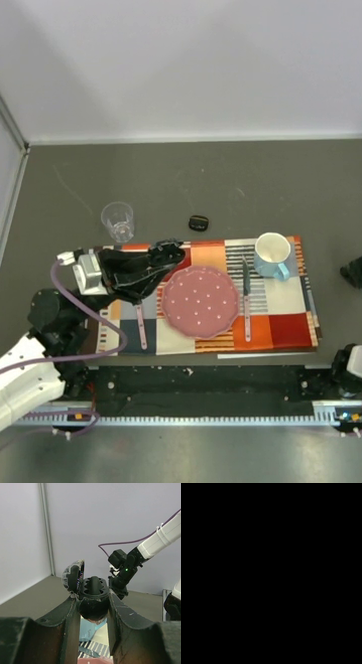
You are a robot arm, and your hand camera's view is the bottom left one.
1. Let me know the depth of the blue mug near x=88, y=629.
A: 463 mm
B: 247 mm
A
2. Is the charging case near x=93, y=592 in excess of 200 mm from the lens?
A: No
B: Yes
A
3. Find the distance between the point at x=171, y=610 and the camera.
A: 693 mm
B: 307 mm
C: 461 mm
C
4. the depth at the point at x=153, y=546?
A: 464 mm
B: 772 mm
A
5. I need to know if the point at x=119, y=600 is closer than 270 mm to the camera.
A: Yes
B: No
A
